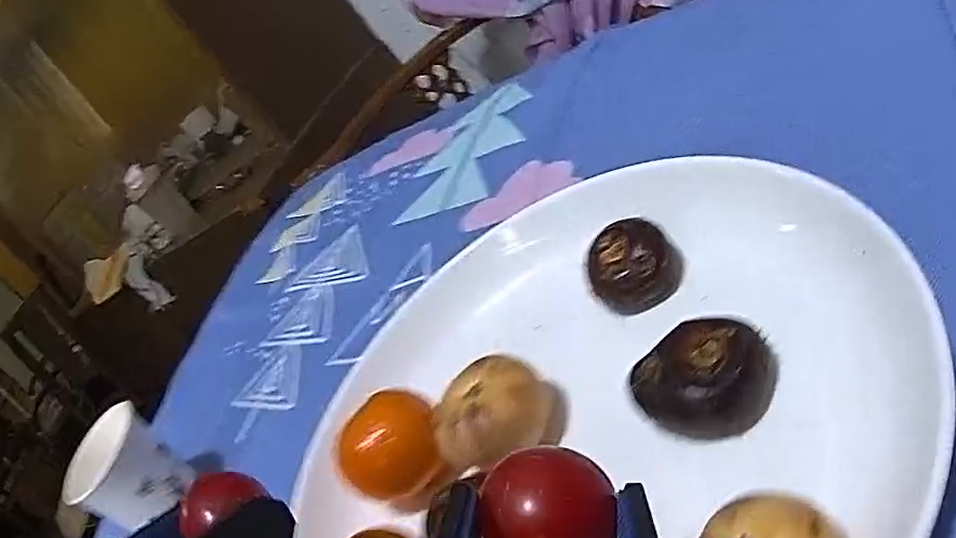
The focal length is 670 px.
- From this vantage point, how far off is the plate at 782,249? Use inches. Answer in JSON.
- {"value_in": 9.4}
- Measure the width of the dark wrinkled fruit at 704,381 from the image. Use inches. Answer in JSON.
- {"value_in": 1.7}
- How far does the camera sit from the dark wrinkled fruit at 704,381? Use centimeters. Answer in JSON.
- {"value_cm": 20.8}
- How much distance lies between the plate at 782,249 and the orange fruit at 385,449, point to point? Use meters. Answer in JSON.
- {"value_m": 0.168}
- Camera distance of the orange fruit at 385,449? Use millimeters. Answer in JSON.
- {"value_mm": 247}
